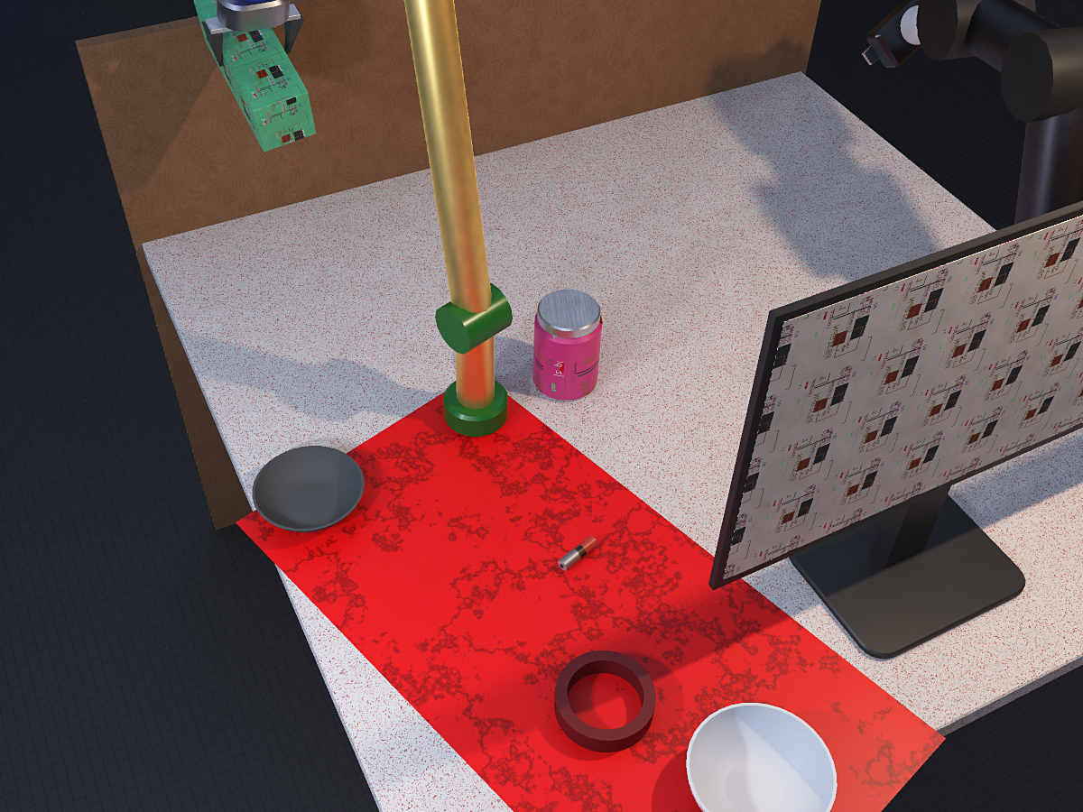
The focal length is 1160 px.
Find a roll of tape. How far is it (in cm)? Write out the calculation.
Position in the image: (599, 735)
Edges: (605, 650), (605, 752)
Size in pixels = 752 - 650 = 102 px
True size ≈ 10.2 cm
Distance = focal length · true size / size in pixels = 1160 · 10.2 / 102 = 116.0 cm
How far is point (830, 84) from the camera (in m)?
3.254
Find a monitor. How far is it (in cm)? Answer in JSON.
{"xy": [907, 428], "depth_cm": 106.0}
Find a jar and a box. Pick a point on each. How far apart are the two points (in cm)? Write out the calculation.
Jar: at (567, 345), depth ≈ 138.3 cm
Box: at (263, 83), depth ≈ 134.5 cm
Offset across the image ≈ 46.3 cm
Depth offset = 138.3 - 134.5 = 3.8 cm
Straight-line distance = √(offset across the image² + depth offset²) = √(46.3² + 3.8²) = 46.5 cm
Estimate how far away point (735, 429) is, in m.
1.432
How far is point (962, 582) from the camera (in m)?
1.270
